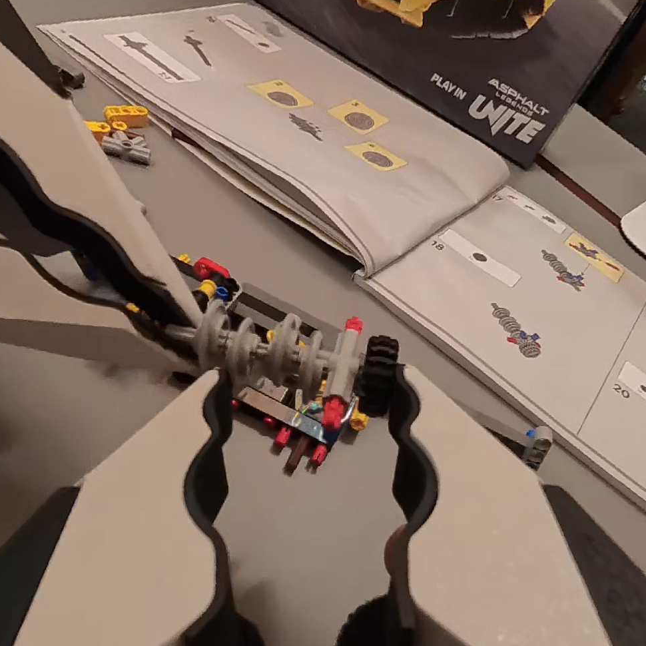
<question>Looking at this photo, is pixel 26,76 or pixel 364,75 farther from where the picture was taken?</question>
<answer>pixel 364,75</answer>
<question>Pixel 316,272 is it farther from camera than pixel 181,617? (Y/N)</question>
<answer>Y</answer>
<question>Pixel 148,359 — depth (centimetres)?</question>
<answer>13.9</answer>
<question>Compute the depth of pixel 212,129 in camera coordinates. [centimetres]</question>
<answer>32.7</answer>
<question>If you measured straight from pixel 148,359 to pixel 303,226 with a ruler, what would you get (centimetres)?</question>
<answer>17.9</answer>
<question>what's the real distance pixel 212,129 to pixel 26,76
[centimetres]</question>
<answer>20.4</answer>
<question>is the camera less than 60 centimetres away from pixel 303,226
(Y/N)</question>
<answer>Y</answer>
